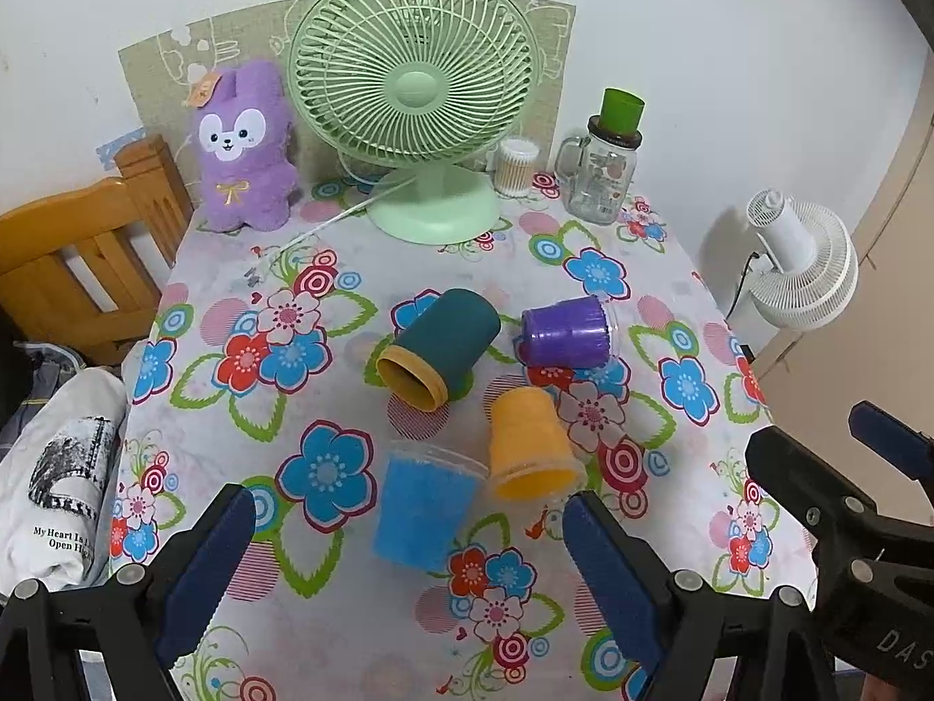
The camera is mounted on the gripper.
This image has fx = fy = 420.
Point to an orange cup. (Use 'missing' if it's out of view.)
[531, 447]
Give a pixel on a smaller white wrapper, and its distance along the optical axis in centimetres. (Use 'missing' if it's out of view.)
missing
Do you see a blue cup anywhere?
yes
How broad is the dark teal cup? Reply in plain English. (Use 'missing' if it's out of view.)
In reality, the dark teal cup is 6.5 cm wide.
